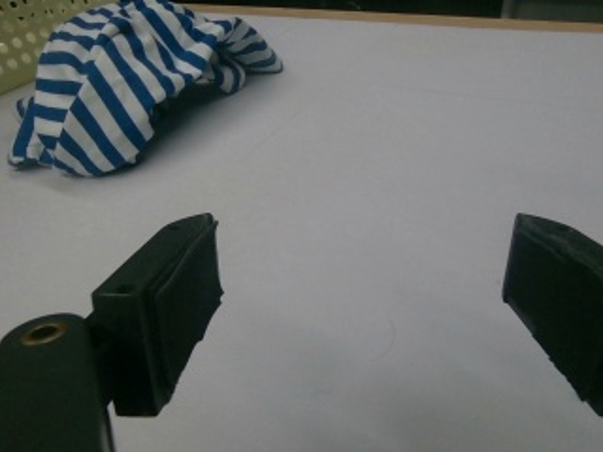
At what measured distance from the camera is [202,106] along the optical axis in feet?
1.146

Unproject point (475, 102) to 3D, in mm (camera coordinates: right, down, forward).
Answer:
(128, -91, 291)

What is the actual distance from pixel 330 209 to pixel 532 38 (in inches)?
11.25

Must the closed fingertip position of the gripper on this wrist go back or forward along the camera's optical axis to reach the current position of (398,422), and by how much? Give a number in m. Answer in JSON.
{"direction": "forward", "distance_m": 0.025}

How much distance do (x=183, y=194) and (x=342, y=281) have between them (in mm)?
123

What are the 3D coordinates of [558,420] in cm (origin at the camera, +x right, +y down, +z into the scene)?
(8.4, 6.4, 12.7)

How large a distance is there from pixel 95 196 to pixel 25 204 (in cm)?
4.8

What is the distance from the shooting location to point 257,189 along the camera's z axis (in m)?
0.250

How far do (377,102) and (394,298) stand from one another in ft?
0.612

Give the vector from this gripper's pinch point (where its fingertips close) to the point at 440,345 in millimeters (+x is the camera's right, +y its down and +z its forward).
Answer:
(37, 40, 43)

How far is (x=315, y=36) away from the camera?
1.452 feet

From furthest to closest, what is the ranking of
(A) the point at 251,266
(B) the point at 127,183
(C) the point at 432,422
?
(B) the point at 127,183
(A) the point at 251,266
(C) the point at 432,422

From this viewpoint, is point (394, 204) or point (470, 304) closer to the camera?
point (470, 304)

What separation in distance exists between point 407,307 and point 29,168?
0.956 feet

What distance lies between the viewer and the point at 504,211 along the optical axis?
0.666 feet

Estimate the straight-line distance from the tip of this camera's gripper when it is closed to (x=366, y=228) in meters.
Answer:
0.099

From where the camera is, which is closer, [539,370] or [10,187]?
[539,370]

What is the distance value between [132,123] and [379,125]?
165 mm

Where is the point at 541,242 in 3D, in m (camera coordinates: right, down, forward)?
(0.049, 0.003, 0.081)

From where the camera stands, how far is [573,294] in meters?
0.072

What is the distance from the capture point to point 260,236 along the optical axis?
0.218 m

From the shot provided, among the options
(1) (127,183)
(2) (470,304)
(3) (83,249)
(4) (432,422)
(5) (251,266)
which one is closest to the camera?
(4) (432,422)

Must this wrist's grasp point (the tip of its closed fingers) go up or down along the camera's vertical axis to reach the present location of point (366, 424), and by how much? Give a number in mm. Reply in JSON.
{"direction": "down", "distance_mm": 62}

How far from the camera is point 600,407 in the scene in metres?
0.068

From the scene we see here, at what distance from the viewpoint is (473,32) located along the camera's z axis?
386 millimetres

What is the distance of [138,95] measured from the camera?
10.71 inches

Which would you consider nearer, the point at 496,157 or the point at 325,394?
the point at 325,394
